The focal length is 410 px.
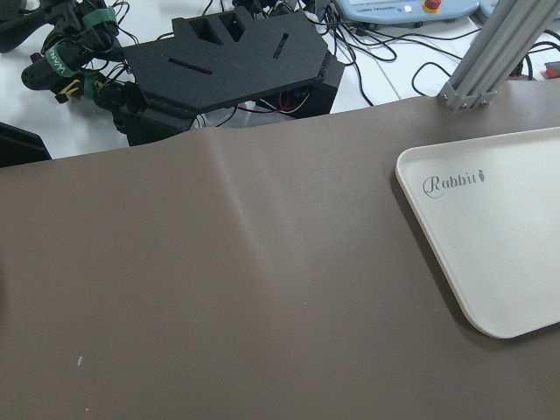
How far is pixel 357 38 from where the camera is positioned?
746mm

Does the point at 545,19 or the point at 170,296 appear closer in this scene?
the point at 170,296

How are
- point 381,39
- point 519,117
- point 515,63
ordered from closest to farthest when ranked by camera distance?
point 515,63, point 519,117, point 381,39

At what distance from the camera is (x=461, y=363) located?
36.5cm

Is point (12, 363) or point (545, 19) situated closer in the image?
point (12, 363)

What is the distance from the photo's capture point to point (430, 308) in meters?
0.388

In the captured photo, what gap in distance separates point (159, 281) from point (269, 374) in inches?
4.91

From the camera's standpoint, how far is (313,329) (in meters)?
0.361

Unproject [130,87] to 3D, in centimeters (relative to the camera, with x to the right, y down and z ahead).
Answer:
(-18.2, -15.2, 49.6)

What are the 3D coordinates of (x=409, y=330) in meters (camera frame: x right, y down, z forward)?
(0.118, 0.108, 0.374)

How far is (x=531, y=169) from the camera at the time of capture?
49.7cm

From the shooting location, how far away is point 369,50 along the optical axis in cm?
73.8

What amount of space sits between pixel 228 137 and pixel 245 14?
19.8cm

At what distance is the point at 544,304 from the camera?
1.336 ft

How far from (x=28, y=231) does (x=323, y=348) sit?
28.3 centimetres

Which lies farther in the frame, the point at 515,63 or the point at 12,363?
the point at 515,63

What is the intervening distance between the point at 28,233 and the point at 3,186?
0.058 metres

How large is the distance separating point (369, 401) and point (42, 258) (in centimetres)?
30.6

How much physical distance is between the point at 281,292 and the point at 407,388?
13.5 centimetres

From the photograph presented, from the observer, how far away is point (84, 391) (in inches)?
12.22

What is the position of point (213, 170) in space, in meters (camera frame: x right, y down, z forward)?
(-0.071, -0.044, 0.428)

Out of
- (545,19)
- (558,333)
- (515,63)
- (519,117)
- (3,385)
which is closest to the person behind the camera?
(3,385)

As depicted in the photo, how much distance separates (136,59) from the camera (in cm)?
46.3
